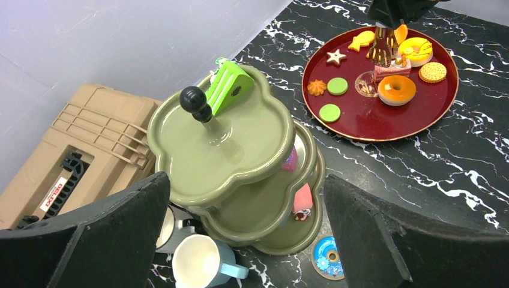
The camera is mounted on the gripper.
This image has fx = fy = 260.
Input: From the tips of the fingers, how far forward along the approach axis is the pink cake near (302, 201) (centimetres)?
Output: 13.5
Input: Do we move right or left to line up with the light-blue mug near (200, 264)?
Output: left
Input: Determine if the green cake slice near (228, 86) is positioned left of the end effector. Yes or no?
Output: Yes
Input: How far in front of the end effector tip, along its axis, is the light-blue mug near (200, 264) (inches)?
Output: 1.4
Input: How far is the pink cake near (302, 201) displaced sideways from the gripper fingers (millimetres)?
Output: right by 94
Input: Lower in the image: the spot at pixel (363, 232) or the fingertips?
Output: The spot at pixel (363, 232)
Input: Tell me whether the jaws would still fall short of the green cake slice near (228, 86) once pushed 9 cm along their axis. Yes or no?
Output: Yes
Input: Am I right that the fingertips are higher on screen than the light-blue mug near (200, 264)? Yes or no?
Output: Yes
